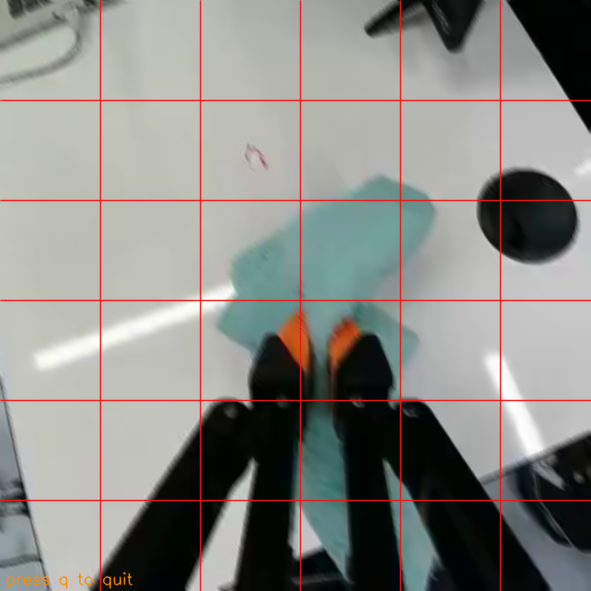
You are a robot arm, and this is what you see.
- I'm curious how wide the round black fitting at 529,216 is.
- The breadth of the round black fitting at 529,216 is about 0.091 m.
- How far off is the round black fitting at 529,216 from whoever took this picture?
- The photo places the round black fitting at 529,216 at a depth of 0.308 m.
